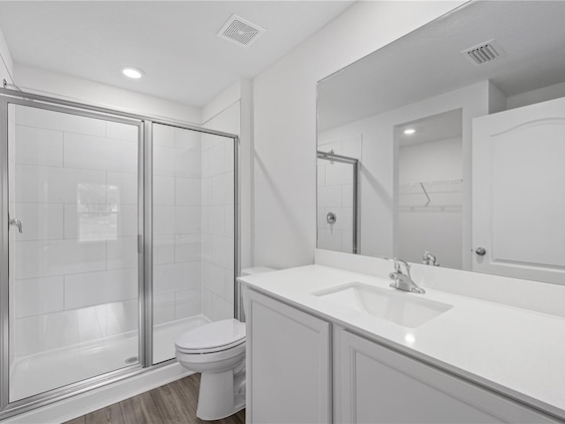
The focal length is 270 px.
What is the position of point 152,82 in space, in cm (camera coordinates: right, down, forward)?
(-112, -112, 242)

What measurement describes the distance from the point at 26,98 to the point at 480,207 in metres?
2.40

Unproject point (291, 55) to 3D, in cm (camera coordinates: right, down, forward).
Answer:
(7, -109, 192)

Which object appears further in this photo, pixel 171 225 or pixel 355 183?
pixel 171 225

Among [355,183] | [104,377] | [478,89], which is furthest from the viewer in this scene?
[104,377]

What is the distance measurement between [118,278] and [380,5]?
2.61 meters

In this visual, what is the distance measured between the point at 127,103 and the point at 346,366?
279 cm

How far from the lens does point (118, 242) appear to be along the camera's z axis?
7.32 feet

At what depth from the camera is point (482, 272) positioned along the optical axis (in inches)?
40.6

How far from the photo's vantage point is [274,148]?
2.07 m

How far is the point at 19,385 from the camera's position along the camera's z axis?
167 cm

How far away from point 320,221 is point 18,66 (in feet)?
8.29

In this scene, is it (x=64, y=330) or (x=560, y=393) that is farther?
(x=64, y=330)

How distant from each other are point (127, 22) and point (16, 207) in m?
1.33

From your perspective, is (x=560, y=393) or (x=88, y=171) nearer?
(x=560, y=393)

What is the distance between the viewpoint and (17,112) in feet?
5.50

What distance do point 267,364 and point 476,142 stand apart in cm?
125

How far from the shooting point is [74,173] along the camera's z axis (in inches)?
83.1

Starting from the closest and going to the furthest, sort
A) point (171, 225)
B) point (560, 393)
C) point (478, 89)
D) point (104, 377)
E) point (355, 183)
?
point (560, 393)
point (478, 89)
point (355, 183)
point (104, 377)
point (171, 225)

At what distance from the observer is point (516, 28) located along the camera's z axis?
960 mm

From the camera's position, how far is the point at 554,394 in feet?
1.64

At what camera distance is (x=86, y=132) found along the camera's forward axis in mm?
2077

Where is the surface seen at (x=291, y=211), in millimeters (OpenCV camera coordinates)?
(65, -7, 1912)
